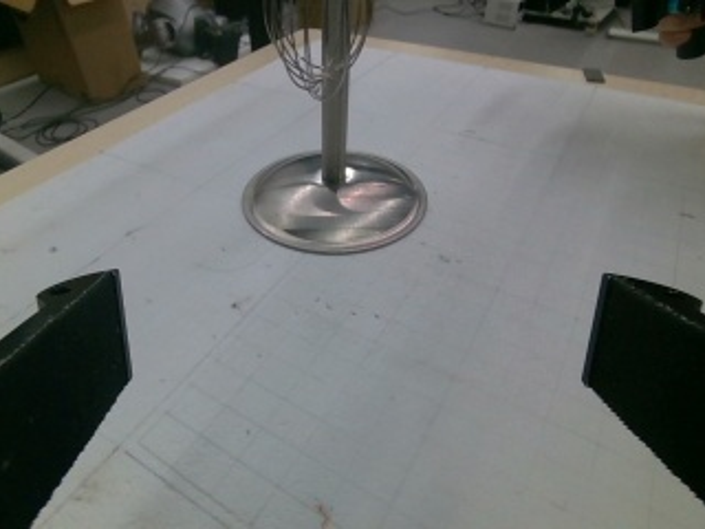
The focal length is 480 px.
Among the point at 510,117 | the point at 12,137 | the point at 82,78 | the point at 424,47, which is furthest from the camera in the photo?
the point at 82,78

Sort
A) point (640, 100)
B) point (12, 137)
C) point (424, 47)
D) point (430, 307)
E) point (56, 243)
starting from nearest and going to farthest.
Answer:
point (430, 307) → point (56, 243) → point (640, 100) → point (424, 47) → point (12, 137)

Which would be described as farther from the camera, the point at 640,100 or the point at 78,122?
the point at 78,122

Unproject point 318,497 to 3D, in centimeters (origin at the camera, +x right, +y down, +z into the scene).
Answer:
(-1.5, 10.2, 20.9)

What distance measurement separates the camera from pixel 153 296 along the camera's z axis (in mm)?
298

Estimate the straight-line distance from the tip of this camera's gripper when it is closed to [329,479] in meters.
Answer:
0.138

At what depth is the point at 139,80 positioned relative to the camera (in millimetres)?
2164

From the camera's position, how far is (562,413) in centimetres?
25.0

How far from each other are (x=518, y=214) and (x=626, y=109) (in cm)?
28.0

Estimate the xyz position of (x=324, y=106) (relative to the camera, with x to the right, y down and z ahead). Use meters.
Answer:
(-0.021, -0.114, 0.344)

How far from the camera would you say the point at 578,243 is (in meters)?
0.360

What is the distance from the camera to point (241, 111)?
1.724 feet

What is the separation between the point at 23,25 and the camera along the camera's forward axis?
1983 millimetres

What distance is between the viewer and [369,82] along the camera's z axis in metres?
0.600

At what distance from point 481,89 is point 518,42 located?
7.942 ft

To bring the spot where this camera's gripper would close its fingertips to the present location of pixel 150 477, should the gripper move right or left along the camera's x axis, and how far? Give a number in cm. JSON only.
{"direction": "left", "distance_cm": 9.2}

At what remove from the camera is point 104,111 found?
1980 mm

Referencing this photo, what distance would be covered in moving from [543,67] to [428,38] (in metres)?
2.272

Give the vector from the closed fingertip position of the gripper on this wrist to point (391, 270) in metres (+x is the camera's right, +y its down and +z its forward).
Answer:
(0.026, -0.003, 0.215)

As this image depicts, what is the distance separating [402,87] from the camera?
589 mm

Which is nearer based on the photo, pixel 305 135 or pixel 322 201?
pixel 322 201

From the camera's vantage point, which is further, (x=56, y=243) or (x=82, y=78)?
(x=82, y=78)

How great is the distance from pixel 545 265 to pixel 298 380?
19.1 centimetres

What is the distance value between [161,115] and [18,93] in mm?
2208

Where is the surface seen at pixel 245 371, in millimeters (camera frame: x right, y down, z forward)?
(-59, 59, 258)

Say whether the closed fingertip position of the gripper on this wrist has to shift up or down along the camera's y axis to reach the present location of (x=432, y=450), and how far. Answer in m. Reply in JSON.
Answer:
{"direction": "down", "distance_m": 0.082}

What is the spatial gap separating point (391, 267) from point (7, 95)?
256.4 centimetres
